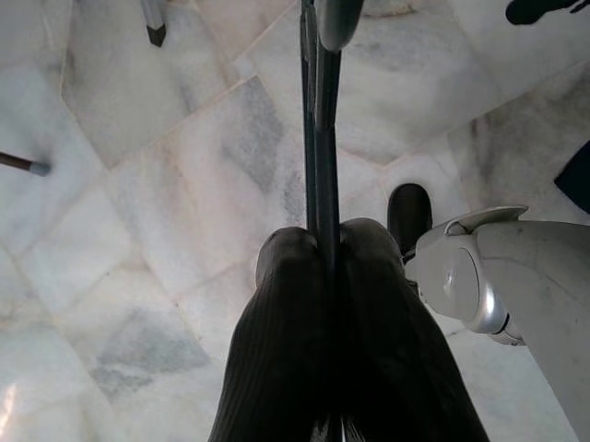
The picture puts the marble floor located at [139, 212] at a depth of twenty-seven inches.
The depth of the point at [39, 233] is twenty-nine inches.
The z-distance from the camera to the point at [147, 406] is thirty inches.
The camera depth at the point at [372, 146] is twenty-four inches.
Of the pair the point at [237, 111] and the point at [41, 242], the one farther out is the point at [41, 242].
